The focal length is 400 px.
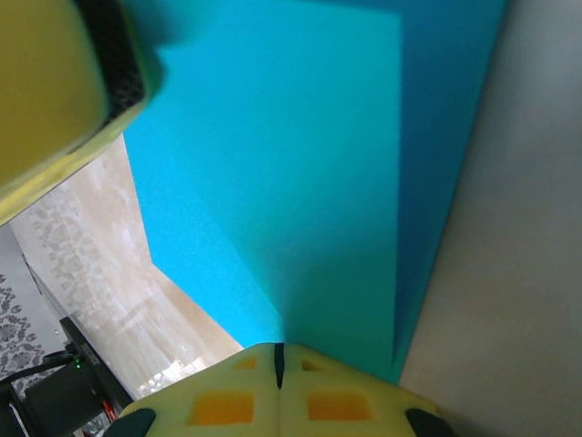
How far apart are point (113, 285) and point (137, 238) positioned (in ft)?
0.269

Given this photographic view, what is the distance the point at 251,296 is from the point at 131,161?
0.173 ft

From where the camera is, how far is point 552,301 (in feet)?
0.147

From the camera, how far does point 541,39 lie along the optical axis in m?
0.036

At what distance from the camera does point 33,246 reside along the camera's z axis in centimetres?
43.2

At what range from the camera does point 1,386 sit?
1.215ft

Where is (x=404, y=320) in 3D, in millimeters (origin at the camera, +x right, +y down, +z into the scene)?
(17, 16, 61)

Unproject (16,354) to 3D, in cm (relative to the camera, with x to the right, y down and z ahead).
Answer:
(-45.8, 22.7, 64.5)

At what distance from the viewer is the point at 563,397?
4.9 cm

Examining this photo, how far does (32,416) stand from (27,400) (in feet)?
0.052

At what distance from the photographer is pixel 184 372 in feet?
0.575

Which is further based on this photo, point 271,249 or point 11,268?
point 11,268

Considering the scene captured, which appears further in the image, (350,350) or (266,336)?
(266,336)

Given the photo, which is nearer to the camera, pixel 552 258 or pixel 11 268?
pixel 552 258

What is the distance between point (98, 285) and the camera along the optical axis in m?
0.244

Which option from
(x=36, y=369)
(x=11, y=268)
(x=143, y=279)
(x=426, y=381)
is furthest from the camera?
(x=11, y=268)

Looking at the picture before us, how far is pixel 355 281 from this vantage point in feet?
0.211

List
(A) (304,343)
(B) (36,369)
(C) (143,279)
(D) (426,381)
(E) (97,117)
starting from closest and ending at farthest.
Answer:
(E) (97,117) → (D) (426,381) → (A) (304,343) → (C) (143,279) → (B) (36,369)

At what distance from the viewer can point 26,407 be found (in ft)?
1.185

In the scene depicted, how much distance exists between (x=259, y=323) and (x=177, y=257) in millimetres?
37

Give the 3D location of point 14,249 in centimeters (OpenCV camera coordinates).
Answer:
(-43.3, 4.9, 60.4)
